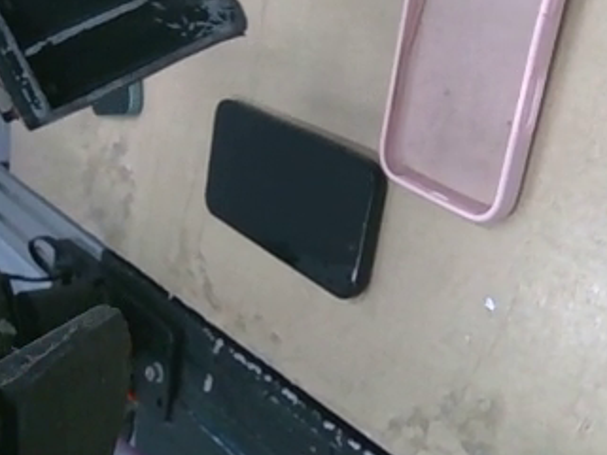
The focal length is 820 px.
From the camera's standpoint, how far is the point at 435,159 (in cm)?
36.1

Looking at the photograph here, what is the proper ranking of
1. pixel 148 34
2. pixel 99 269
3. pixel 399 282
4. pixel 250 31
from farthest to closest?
pixel 99 269 > pixel 250 31 > pixel 399 282 > pixel 148 34

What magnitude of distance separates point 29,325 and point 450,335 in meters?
0.323

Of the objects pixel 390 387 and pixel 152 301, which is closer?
pixel 390 387

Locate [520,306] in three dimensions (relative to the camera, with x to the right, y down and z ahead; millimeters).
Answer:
(90, 33, 330)

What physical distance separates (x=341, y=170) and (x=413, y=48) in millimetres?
70

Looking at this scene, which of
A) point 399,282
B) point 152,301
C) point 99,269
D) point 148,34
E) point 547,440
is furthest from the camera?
point 99,269

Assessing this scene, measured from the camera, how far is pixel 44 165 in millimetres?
728

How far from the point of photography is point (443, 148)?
0.358m

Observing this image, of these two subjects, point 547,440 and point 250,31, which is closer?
point 547,440

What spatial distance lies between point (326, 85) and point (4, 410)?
0.332 m

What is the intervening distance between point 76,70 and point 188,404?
30.8cm

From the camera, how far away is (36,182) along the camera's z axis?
2.453 feet

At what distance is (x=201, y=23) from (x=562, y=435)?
211 mm

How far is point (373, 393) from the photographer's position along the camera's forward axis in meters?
0.409

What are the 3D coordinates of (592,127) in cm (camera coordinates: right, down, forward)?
(10.7, -3.7, 29.6)

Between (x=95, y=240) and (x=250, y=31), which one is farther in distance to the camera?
(x=95, y=240)

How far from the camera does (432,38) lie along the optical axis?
35.8 centimetres

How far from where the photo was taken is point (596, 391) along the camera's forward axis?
30.4 centimetres

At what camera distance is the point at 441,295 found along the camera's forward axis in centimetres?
36.6

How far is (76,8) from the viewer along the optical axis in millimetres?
290

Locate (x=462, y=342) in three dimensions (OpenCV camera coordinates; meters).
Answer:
(0.070, 0.051, 0.357)

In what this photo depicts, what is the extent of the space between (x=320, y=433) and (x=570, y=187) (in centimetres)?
20.5
